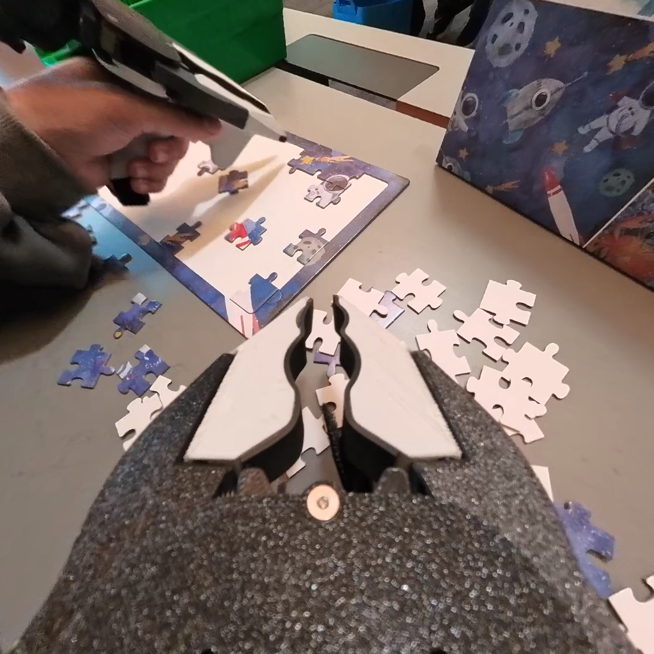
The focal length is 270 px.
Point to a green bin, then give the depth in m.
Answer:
(226, 32), 0.350 m

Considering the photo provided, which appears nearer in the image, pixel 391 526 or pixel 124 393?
pixel 391 526

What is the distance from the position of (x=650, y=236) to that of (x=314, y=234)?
9.17 inches

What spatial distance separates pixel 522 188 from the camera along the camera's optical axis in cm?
22.4

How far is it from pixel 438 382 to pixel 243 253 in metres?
0.21

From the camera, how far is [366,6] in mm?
1677

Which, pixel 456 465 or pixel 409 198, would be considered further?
pixel 409 198

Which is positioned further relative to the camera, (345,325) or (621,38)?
(621,38)

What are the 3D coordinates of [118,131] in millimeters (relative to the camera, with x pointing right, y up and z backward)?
(-150, 141, -198)

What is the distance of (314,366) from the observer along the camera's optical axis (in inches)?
7.49

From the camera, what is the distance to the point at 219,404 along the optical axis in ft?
0.25

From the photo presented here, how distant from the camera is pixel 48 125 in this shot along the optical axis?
0.592ft

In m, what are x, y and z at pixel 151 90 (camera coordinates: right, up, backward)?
(-0.119, 0.160, -0.185)

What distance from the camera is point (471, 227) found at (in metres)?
0.23

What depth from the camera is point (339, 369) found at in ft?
0.62

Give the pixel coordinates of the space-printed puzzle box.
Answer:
(552, 117)

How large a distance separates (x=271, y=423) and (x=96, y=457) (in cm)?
17.9

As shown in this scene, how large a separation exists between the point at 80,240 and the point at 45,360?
0.10 m

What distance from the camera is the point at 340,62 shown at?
15.79 inches

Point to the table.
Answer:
(424, 226)
